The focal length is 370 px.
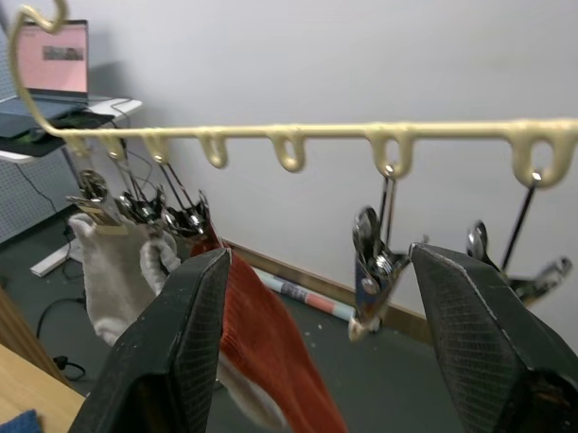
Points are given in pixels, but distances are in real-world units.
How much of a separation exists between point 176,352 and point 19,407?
371 millimetres

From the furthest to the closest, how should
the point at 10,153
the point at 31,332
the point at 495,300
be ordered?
the point at 10,153, the point at 31,332, the point at 495,300

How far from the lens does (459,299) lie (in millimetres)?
79

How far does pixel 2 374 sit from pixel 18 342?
0.682ft

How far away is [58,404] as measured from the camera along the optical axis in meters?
0.326

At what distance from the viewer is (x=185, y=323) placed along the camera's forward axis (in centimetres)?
6.8

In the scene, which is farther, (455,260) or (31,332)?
(31,332)

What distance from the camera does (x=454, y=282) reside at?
0.081m

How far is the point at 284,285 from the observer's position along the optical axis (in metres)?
1.216

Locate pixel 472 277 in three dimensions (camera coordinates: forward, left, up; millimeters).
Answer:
(76, -38, -13)

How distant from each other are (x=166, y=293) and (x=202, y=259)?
18 mm

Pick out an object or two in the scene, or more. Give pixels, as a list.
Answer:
- free metal clip (369,275)

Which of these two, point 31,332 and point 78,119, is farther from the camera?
point 78,119

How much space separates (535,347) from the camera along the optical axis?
2.40 inches

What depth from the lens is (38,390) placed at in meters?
0.336

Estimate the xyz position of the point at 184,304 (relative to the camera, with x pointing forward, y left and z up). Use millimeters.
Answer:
(72, 20, -17)

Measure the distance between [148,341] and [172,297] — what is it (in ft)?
0.038

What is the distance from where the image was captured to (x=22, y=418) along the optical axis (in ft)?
1.013
